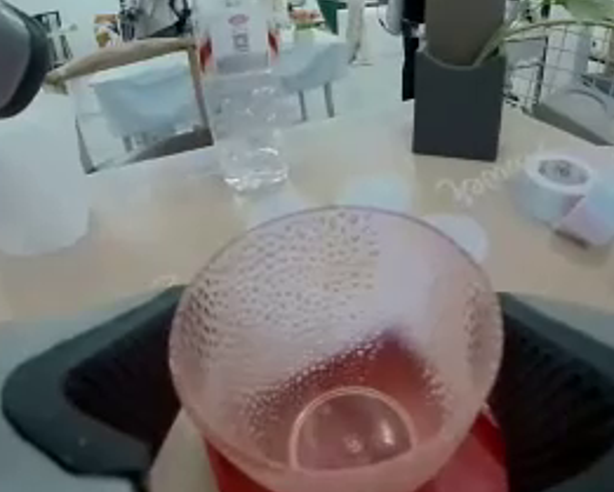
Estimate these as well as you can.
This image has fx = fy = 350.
Operator: Tell me how far into the scene the spot at (535,45) sits, measured from the camera. Round it. Tell me briefly.
Robot: Roughly 157 cm.
Operator: distance camera the spot at (601,191)
Round it. Answer in a sentence.
Robot: The depth is 18 cm.
Operator: I'd like to know which is nearer the camera: the spot at (125,227) or the spot at (269,67). Answer in a sentence.
Robot: The spot at (269,67) is closer.
Operator: I want the one farther from the camera, the spot at (288,55) or the spot at (561,210). Answer in a sentence.
Robot: The spot at (288,55) is farther.
Operator: How far back from the lens is the spot at (485,222)? Round it. Answer in a sentence.
Robot: The camera is 24 cm from the spot at (485,222).
